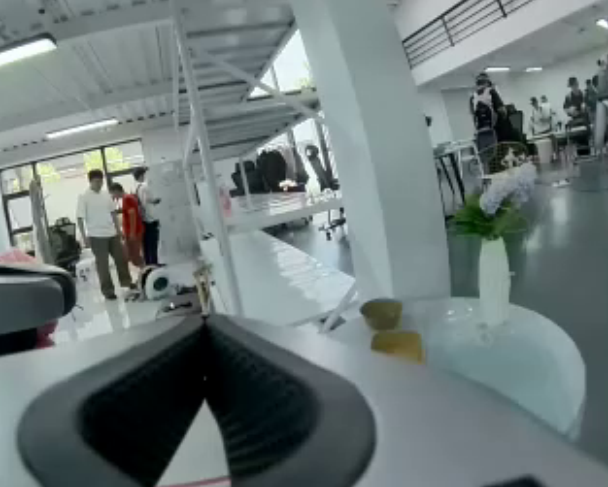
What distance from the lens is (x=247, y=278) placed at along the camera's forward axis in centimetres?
168.6

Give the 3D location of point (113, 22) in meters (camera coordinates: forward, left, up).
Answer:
(1.553, 1.432, 1.751)

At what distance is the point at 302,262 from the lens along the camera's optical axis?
5.913 feet

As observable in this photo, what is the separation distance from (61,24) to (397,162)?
2678 mm

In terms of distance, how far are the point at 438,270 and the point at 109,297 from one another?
12.016 ft

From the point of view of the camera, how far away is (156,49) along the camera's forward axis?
7.841 ft

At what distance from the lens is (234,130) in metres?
1.38

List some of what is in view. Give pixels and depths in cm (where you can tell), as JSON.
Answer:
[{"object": "container", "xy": [401, 346], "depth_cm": 72.5}, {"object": "table", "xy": [529, 363]}, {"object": "bowl", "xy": [379, 309], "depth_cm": 88.8}]

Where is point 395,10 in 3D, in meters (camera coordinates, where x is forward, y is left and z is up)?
(5.398, -2.384, 4.858)

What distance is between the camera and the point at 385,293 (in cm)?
98.0

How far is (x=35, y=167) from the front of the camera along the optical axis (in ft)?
10.32

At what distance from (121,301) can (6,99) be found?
3.00 metres

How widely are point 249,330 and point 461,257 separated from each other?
9.303 ft

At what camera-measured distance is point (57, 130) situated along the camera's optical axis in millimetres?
2934

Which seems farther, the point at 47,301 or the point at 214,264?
the point at 214,264

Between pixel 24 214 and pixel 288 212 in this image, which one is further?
pixel 24 214

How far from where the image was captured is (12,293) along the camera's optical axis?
10.3cm

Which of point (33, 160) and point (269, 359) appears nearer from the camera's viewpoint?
point (269, 359)
